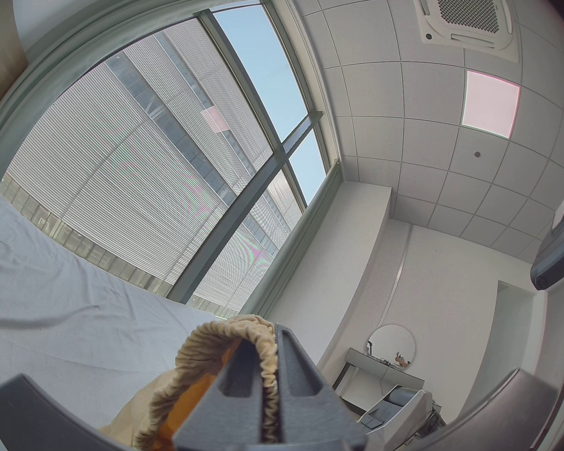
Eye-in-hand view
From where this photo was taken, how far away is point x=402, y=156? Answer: 6.5 ft
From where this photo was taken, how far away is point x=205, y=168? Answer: 4.1 ft
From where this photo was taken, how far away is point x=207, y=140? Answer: 4.0 ft
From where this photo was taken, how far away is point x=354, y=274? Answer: 6.5 ft
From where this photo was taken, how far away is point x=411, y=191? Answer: 7.6 ft
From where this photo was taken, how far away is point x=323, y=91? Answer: 5.9 ft
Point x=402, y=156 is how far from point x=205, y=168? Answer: 7.4 ft
